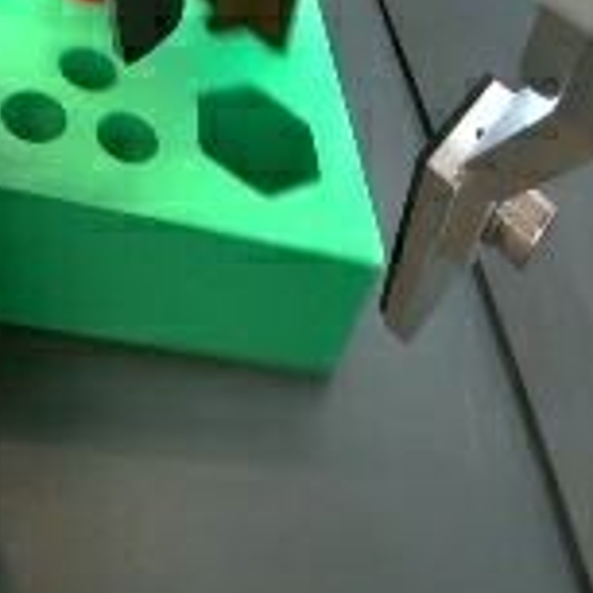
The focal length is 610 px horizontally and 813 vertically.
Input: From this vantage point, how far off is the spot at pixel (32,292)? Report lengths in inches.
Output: 7.9 in.
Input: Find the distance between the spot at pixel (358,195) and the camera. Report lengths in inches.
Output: 9.3 in.
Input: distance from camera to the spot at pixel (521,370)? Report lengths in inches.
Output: 11.1 in.
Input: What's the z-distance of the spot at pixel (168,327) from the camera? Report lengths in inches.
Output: 8.7 in.
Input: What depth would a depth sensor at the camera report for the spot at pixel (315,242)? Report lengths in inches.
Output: 8.4 in.
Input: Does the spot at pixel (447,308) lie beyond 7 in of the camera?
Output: Yes.
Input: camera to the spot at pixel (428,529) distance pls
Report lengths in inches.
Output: 9.1 in.
